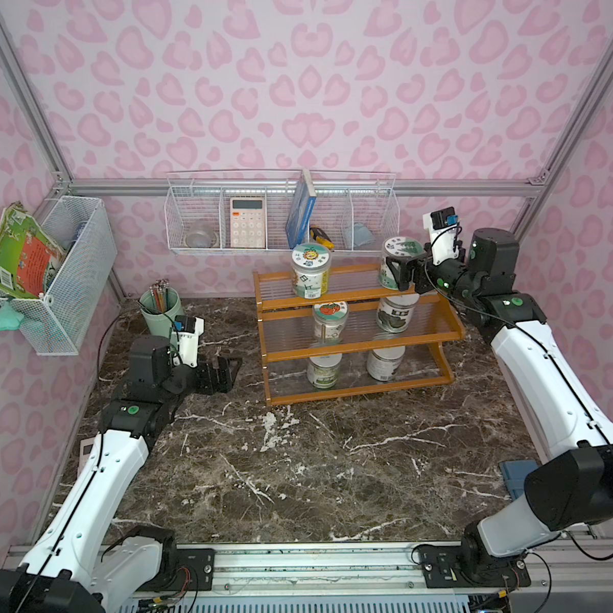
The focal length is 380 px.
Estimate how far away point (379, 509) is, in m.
0.824
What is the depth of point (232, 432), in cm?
93.8
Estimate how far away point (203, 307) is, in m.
1.205
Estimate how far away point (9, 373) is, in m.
0.789
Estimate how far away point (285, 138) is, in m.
0.908
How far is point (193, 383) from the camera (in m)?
0.678
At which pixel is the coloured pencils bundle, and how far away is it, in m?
(159, 288), 1.008 m
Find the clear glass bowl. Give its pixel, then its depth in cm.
(199, 238), 97.2 cm
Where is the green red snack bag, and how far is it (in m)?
(25, 260), 0.751 m
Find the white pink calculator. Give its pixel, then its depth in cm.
(249, 228), 96.1 cm
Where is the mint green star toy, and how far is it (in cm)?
(6, 317), 63.7 cm
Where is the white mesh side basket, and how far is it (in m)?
(55, 322), 0.738 m
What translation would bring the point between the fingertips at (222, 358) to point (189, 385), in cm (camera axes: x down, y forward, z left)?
3.6, -12.0, 4.0
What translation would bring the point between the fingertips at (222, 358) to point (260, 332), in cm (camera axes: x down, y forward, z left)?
-5.3, 11.9, -7.1
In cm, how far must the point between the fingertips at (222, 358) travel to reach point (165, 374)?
19.1
